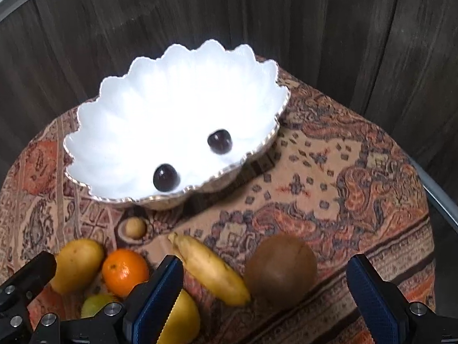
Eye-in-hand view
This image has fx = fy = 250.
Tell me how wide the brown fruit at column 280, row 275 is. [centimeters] About 5.2 cm
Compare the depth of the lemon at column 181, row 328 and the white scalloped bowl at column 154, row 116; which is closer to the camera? The lemon
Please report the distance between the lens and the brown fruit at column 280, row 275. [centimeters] About 17.7 cm
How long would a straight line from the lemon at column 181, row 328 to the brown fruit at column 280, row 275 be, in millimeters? About 86 mm
